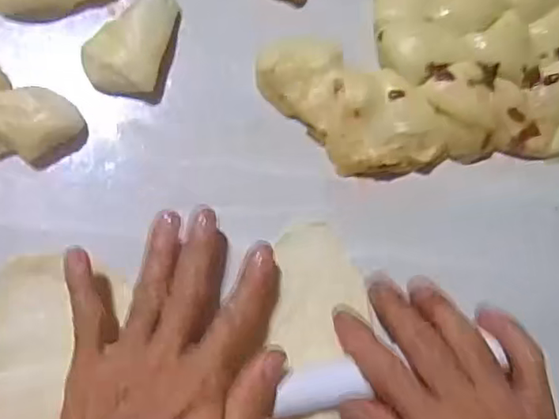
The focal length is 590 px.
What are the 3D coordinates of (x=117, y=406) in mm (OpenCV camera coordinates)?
(-79, 96, 279)

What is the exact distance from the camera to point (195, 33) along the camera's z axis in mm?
554

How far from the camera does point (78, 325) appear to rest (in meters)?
0.30

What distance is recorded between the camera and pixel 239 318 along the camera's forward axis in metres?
0.31

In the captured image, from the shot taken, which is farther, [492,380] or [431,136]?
[431,136]

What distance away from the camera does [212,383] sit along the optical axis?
287mm

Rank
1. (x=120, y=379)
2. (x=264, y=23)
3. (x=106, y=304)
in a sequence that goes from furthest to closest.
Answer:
(x=264, y=23)
(x=106, y=304)
(x=120, y=379)

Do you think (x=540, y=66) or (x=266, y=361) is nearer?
(x=266, y=361)

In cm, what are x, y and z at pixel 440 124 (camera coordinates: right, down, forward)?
(9.3, -4.9, 35.1)

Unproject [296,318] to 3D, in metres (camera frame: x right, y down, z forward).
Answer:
(0.009, 0.064, 0.341)

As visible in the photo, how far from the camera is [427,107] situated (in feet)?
1.15

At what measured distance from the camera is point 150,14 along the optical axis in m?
0.35

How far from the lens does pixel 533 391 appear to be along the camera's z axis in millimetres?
304

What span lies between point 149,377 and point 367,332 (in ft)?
0.39

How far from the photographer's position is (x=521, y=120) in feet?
1.19

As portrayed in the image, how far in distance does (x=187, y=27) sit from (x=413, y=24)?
259 mm

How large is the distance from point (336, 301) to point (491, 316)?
0.09m

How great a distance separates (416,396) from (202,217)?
5.69 inches

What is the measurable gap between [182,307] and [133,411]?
5.6cm

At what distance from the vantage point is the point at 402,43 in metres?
0.35

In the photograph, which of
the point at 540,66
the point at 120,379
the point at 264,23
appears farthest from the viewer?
the point at 264,23

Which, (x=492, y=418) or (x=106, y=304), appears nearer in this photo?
(x=492, y=418)

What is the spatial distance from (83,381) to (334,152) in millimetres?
190
